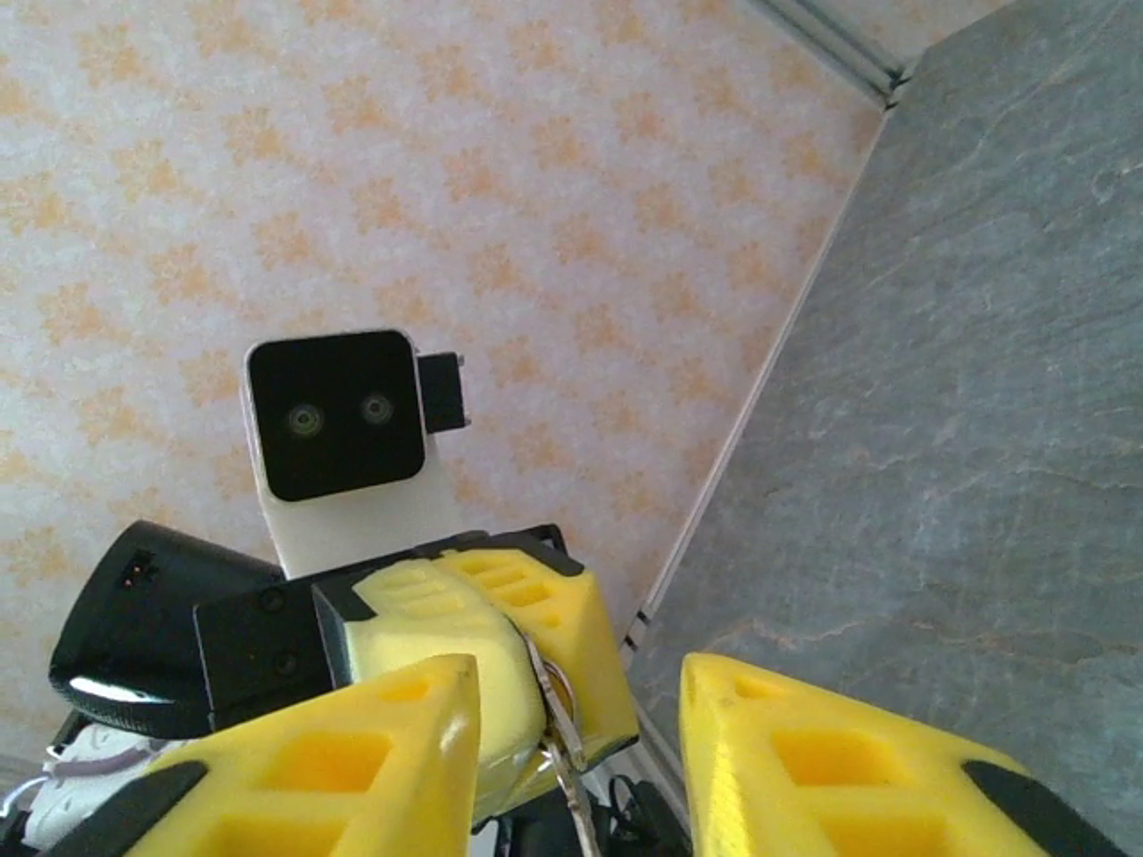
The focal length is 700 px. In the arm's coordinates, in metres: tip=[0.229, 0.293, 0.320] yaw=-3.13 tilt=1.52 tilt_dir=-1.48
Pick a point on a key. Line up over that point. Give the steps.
Key: at (561, 718)
Spot straight below the gripper: right of the picture
Gap right in the picture ≈ -0.015 m
Gap up in the picture ≈ 0.006 m
Picture right, in the arm's axes = (cos(yaw), sin(yaw)) = (cos(-3.13), sin(-3.13)) = (-1.000, -0.012)
Picture up, in the arm's axes = (-sin(yaw), cos(yaw)) = (0.012, -1.000)
Move = gap right * picture right + gap up * picture up = -0.015 * (-1.000, -0.012) + 0.006 * (0.012, -1.000) = (0.015, -0.006) m
Goal = tip + move = (0.229, 0.293) + (0.015, -0.006) = (0.244, 0.287) m
Distance to move = sqrt(0.015^2 + (-0.006)^2) = 0.016 m
Lined up before the move (within 0.02 m)? 0.016 < 0.02, so yes
